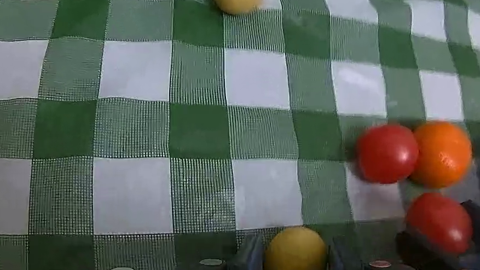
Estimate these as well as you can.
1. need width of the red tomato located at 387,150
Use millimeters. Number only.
31
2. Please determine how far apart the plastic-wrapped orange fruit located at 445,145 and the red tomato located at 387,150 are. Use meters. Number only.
0.036
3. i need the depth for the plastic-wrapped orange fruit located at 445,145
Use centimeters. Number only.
20.7
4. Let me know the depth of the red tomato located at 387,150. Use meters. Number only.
0.197
